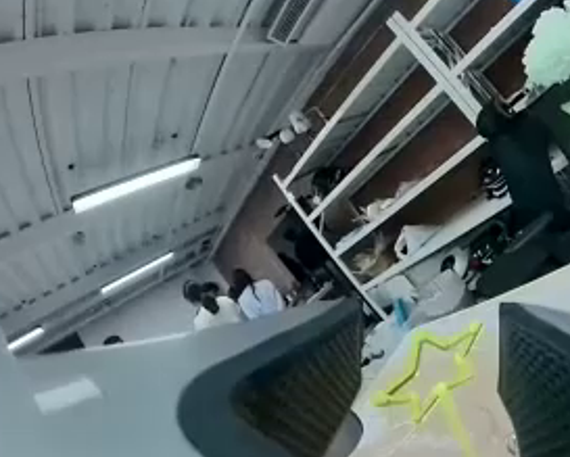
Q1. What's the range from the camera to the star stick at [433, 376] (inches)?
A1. That's 17.9 inches.

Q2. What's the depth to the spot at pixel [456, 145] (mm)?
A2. Around 2250 millimetres.

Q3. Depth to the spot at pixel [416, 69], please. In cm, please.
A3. It's 223.3 centimetres away.

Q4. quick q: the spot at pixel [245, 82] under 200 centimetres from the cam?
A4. No.

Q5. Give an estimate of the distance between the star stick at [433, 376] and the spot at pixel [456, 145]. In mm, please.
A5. Somewhere around 2315 millimetres.

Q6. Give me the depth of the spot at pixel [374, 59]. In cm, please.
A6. The depth is 253.6 centimetres.

